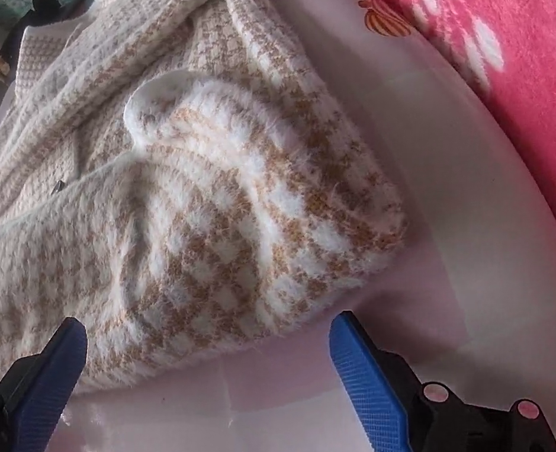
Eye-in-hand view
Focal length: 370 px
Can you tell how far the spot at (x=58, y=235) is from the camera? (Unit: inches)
~6.5 inches
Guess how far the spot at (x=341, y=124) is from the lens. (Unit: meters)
~0.130 meters
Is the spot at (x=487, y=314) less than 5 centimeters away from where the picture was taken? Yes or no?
no
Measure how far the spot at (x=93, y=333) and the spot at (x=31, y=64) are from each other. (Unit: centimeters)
~44.3 centimeters
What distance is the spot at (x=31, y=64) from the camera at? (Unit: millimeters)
~380 millimeters
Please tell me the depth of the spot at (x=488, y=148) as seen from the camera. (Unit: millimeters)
~115 millimeters
